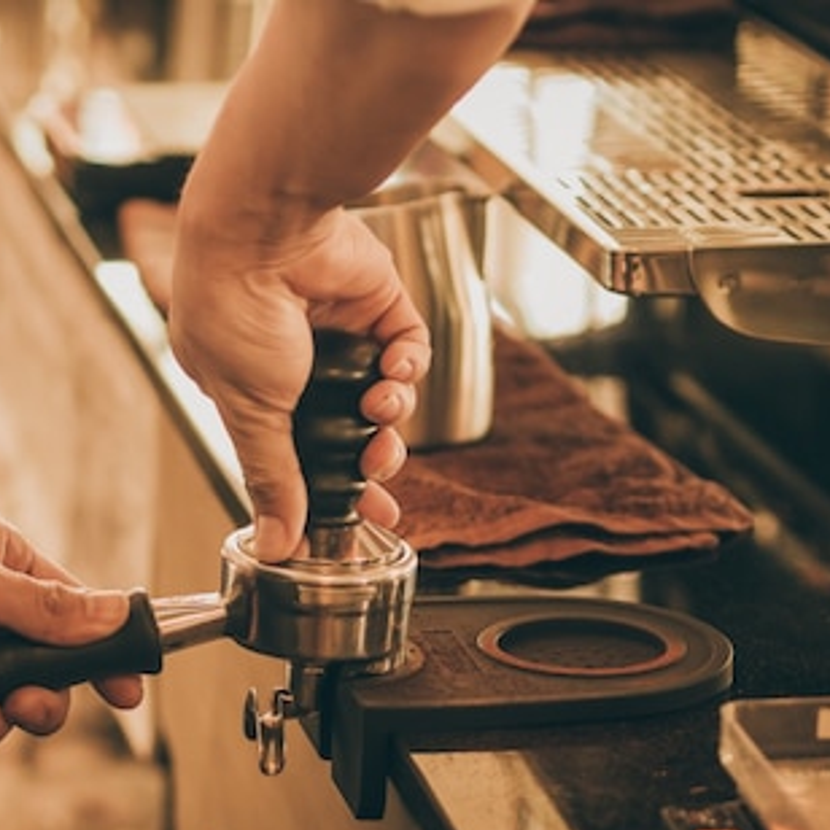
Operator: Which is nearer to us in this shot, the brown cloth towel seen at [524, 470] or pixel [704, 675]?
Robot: pixel [704, 675]
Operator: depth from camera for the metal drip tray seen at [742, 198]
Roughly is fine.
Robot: 156cm
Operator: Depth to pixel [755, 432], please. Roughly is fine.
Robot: 167cm
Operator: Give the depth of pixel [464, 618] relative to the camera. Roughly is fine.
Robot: 136cm
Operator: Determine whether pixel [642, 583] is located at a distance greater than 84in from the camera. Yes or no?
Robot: no
